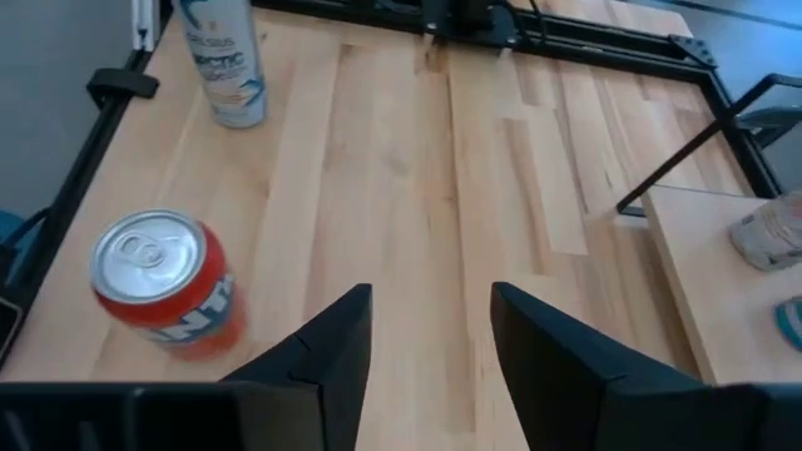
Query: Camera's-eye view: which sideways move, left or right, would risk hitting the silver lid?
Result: Left.
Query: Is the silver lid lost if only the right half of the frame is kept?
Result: Yes.
